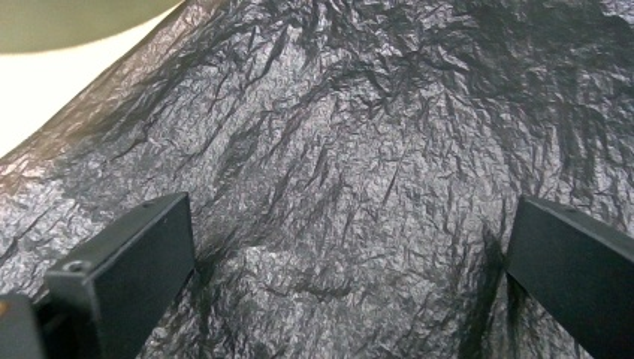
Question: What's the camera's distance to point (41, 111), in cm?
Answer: 11.9 cm.

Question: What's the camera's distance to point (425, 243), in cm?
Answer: 9.9 cm.

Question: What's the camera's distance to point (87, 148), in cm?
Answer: 11.3 cm.

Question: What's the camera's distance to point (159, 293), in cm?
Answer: 6.7 cm.

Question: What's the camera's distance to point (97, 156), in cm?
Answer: 11.1 cm.

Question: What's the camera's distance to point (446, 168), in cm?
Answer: 11.0 cm.

